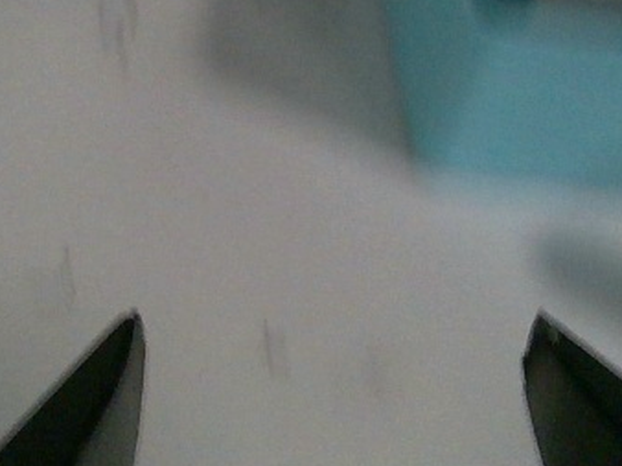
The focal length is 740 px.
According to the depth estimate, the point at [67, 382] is 3.4 inches from the camera.
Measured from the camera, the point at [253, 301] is 12.5 inches away.
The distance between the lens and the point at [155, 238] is 12.8 inches.
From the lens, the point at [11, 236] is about 12.1 inches away.
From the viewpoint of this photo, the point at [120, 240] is 12.6 inches away.
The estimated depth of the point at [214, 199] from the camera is 13.6 inches.
